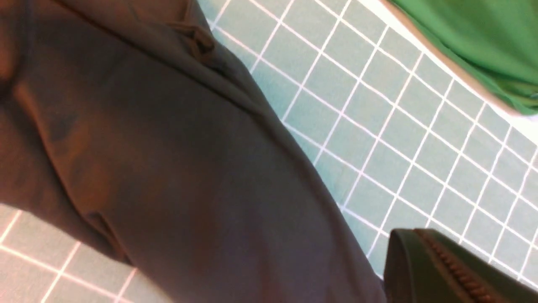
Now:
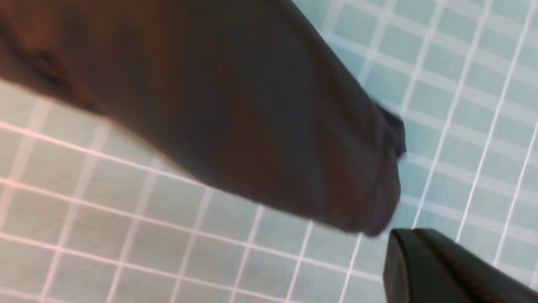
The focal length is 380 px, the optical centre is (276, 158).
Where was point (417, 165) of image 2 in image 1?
out of view
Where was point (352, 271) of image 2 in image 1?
out of view
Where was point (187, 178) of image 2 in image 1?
out of view
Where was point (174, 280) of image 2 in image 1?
out of view
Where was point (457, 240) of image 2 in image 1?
out of view
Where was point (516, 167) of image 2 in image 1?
out of view
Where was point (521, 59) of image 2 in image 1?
[500, 247]
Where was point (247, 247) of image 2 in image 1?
out of view
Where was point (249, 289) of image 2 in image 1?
out of view
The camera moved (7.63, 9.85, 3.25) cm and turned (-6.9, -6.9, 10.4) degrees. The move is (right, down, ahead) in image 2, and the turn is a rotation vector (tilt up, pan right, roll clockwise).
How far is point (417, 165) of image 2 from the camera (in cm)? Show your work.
In image 1: out of view, so can't triangulate
Depth ≈ 36.4 cm
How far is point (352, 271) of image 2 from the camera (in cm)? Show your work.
In image 1: out of view, so can't triangulate
Depth ≈ 35.1 cm
